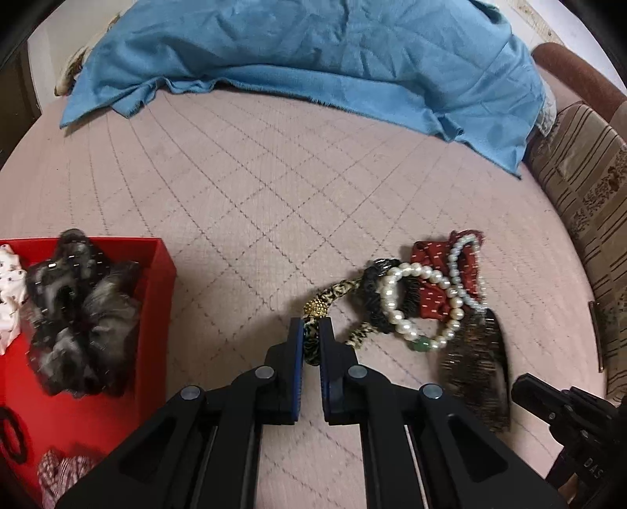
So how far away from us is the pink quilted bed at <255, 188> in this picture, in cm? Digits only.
19.1

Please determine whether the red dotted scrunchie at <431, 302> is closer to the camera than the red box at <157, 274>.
no

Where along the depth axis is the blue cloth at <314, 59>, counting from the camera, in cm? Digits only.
27.5

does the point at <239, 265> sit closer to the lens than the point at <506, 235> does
yes

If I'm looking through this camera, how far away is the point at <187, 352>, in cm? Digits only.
12.2

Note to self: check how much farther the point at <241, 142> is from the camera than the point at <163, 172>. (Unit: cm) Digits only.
3.7

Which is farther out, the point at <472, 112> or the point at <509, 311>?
point at <472, 112>

